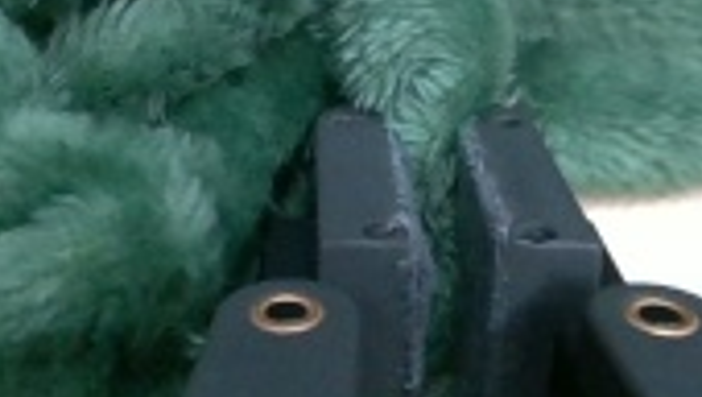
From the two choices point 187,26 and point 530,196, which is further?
point 187,26

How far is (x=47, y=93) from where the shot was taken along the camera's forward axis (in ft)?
0.331

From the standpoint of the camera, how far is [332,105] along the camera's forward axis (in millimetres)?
96

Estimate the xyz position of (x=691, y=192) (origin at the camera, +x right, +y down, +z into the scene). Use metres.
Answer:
(0.052, -0.001, 0.139)

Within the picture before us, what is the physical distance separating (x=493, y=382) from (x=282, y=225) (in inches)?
0.98

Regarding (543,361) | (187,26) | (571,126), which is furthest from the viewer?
(571,126)

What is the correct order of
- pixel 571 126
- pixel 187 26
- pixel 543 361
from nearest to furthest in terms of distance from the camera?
pixel 543 361
pixel 187 26
pixel 571 126

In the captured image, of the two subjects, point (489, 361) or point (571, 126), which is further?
point (571, 126)

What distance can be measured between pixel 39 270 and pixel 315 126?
0.032 meters

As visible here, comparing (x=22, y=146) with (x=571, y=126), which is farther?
(x=571, y=126)

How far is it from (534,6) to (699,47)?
0.080 ft

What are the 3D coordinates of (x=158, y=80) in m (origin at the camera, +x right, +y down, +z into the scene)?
(-0.021, -0.013, 0.095)

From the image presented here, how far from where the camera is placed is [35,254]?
93mm

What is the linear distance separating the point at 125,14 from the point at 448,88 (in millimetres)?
39

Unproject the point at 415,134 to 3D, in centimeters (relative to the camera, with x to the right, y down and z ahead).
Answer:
(0.7, -0.7, 9.4)

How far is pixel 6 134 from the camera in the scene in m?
0.095

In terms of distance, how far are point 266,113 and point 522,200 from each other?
2.8 cm

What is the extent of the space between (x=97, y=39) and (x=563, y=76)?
6.4cm

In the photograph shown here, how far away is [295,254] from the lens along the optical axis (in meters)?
0.085

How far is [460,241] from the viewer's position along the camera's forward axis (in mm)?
90

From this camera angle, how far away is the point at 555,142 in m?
0.128

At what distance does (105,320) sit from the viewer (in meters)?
0.087

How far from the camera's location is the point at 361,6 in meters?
0.092
